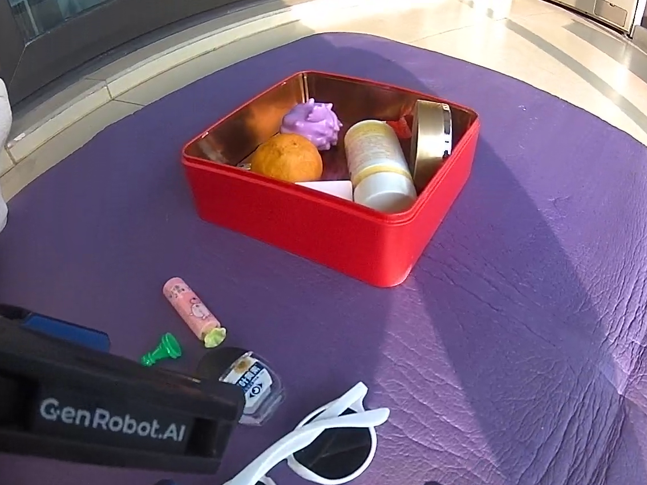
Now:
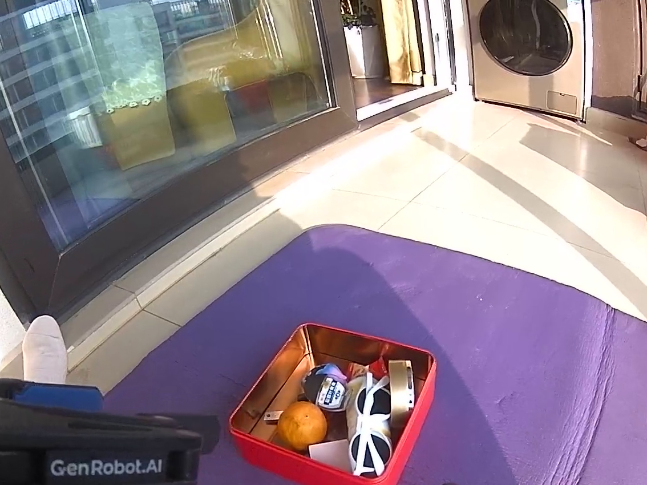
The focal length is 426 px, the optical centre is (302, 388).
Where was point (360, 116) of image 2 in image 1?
out of view
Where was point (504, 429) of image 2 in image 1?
[562, 229]
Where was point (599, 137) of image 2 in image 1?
[646, 52]
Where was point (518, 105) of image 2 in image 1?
[562, 4]
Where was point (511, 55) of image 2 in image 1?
out of view
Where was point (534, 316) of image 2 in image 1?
[586, 140]
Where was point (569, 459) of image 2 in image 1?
[642, 287]
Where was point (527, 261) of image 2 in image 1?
[573, 102]
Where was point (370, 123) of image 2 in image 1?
out of view
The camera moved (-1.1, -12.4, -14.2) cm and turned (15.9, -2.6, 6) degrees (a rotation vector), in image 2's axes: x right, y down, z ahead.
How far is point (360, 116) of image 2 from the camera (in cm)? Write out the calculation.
In image 1: out of view, so can't triangulate
Depth ~ 132.7 cm
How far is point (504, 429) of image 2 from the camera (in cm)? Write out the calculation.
In image 1: (562, 229)
Lens distortion: too large to triangulate
Depth ~ 46.0 cm
